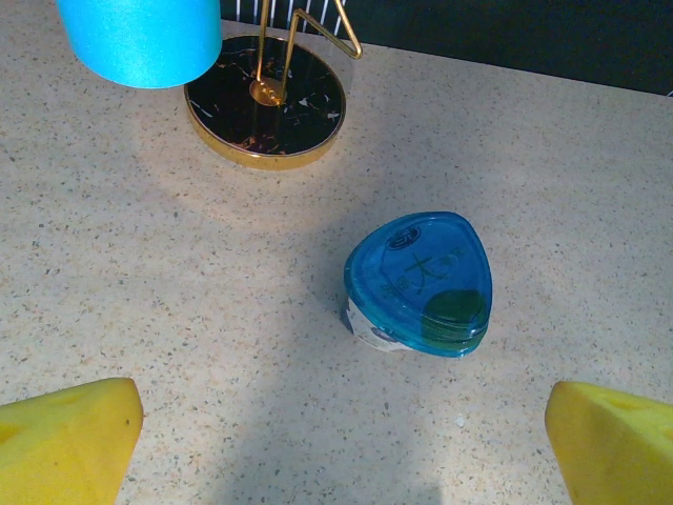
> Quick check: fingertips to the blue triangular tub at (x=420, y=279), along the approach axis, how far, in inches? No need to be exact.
6 in
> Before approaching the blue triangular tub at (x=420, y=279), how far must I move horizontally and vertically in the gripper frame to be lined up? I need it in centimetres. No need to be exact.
5 cm to the right, then 6 cm down
